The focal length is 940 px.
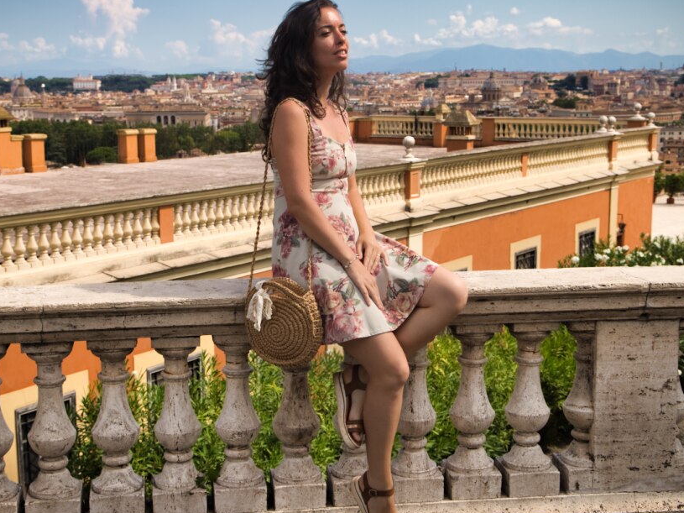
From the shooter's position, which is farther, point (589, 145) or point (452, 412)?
point (589, 145)

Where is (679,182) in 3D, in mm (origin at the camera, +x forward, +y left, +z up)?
(69278, -24534, 5386)

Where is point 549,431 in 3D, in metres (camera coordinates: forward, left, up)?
(7.57, -1.65, -1.39)

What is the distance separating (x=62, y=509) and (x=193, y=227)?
962cm

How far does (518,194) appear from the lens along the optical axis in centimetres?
1960

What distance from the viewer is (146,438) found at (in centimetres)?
461

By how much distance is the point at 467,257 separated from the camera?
61.0ft

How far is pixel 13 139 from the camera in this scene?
19.1 meters

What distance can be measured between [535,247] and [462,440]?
726 inches

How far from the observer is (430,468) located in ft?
9.71

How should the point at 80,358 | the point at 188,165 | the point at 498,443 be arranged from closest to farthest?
the point at 498,443 → the point at 80,358 → the point at 188,165

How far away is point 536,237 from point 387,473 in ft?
61.2

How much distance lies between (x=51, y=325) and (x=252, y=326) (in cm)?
59

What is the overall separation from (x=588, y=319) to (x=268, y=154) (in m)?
1.11

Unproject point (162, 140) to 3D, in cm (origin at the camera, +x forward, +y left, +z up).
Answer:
(5562, 1070, 690)

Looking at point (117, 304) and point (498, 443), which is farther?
point (498, 443)

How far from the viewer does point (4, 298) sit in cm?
272

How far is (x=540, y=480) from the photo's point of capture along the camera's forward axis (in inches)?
118

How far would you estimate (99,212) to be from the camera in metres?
10.8

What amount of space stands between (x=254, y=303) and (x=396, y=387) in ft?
1.50

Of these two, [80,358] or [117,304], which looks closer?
[117,304]

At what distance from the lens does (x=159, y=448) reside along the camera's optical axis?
4.36 meters

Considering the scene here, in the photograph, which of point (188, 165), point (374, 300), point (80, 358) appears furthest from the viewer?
point (188, 165)
